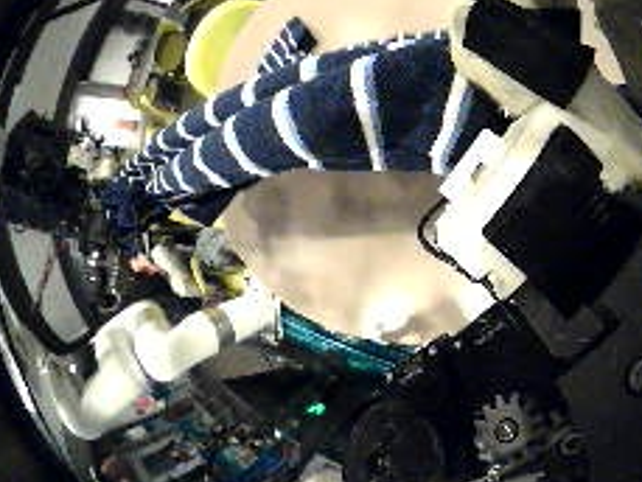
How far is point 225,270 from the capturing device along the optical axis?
166.1cm

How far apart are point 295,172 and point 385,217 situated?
0.177 m

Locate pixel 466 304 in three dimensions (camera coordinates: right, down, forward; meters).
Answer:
(0.180, 0.086, 0.225)

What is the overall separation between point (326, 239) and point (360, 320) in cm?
13.9

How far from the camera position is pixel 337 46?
0.837ft

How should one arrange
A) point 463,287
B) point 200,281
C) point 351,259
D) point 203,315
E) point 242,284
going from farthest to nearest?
point 242,284
point 200,281
point 203,315
point 351,259
point 463,287

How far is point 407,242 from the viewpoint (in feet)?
0.854

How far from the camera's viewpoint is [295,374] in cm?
51.9

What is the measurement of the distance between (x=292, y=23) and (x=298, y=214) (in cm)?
36.3

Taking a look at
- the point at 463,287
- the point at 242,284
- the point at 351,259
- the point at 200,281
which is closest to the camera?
the point at 463,287

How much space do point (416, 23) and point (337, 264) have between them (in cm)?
37.5

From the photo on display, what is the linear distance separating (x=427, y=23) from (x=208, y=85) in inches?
28.41

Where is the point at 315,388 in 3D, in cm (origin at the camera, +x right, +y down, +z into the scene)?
(-2.2, 28.8, 37.6)

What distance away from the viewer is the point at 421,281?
0.257 m

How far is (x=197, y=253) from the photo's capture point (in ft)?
4.985

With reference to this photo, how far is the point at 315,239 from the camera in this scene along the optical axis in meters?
0.350

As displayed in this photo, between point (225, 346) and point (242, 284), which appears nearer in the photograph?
point (225, 346)

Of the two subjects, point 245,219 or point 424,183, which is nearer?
point 424,183

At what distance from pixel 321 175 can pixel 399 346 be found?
1.114ft

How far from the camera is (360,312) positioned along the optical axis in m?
0.321

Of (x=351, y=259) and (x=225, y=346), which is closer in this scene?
(x=351, y=259)

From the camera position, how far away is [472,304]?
0.221 meters

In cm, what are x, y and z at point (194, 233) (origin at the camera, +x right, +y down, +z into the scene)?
(-126.0, -4.1, 199.8)
